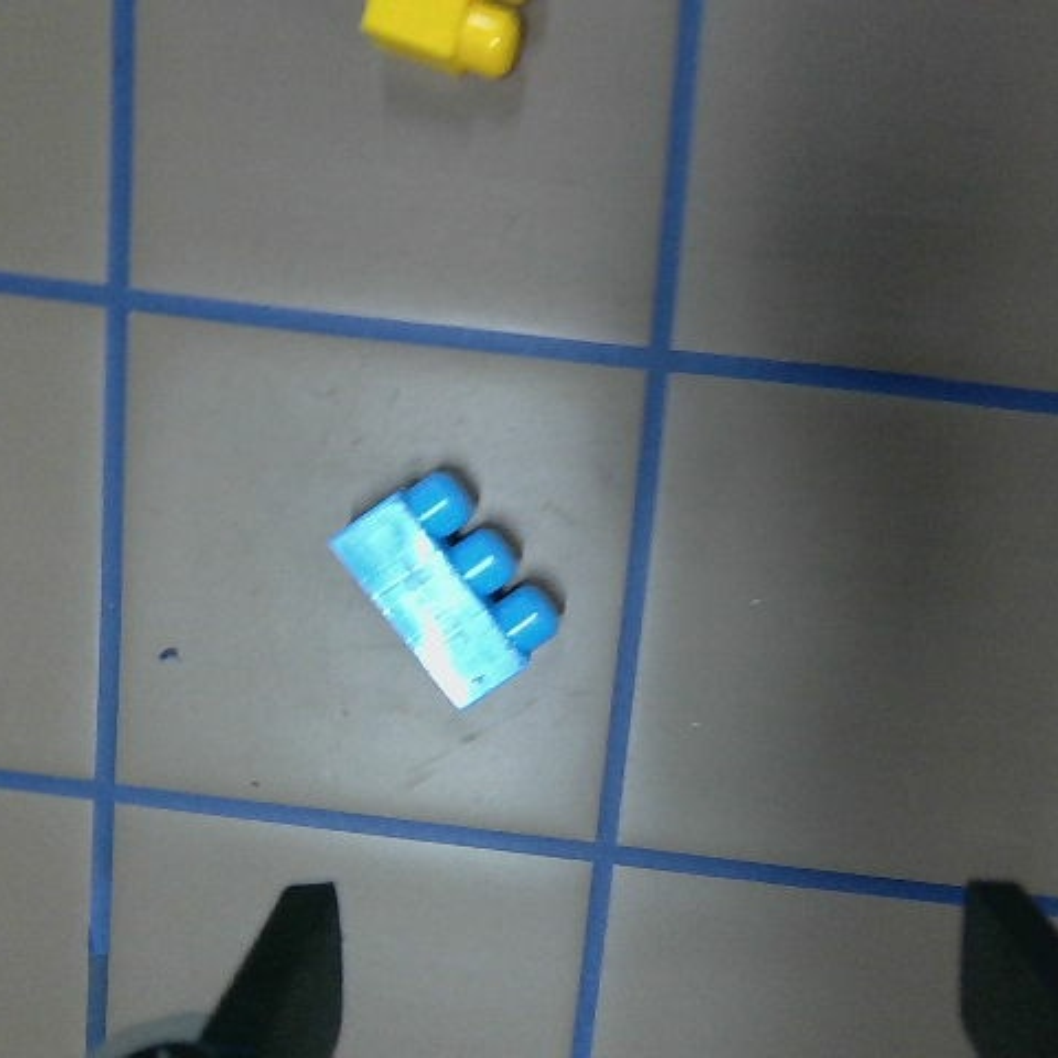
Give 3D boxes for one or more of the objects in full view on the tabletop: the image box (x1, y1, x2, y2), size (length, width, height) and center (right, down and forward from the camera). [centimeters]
1. blue toy block: [328, 472, 560, 710]; [9.2, 5.9, 2.8]; [-3.3, 2.3, 44.6] cm

